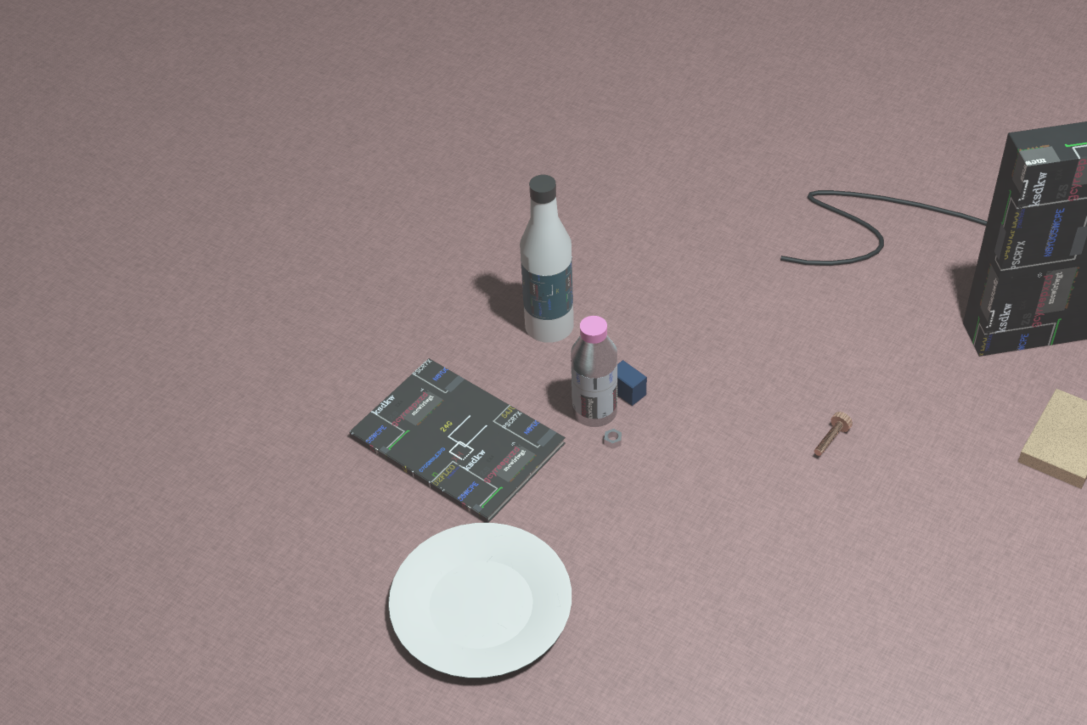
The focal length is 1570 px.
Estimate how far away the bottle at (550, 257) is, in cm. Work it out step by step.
Actual size ≈ 5.9 cm
Edge pixels: (520, 259), (571, 257)
Size in pixels = √((571 - 520)² + (259 - 257)²) = 51 px
Depth = focal length × actual size / size in pixels = 1570 × 5.9 / 51 = 181.6 cm
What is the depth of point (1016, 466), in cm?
175.9
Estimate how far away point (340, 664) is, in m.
1.62
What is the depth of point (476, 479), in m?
1.76
